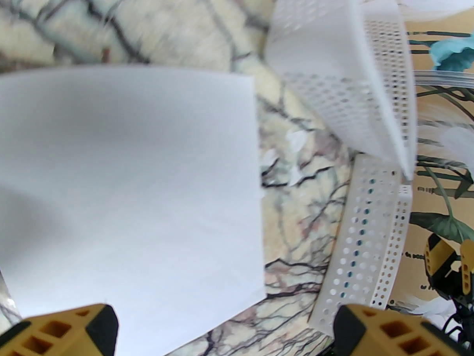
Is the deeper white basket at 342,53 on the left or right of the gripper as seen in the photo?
Right, I think.

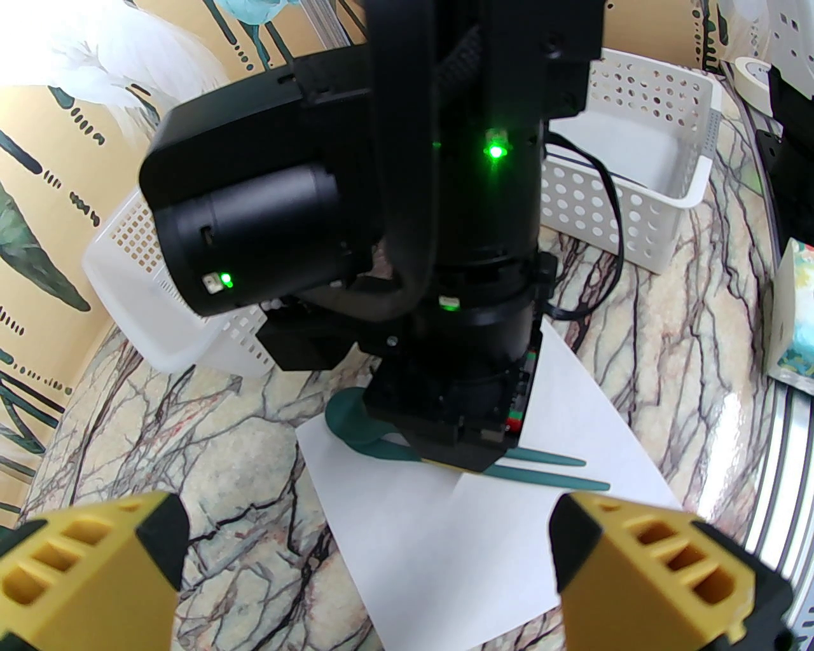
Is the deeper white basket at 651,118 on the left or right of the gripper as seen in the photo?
Right, I think.

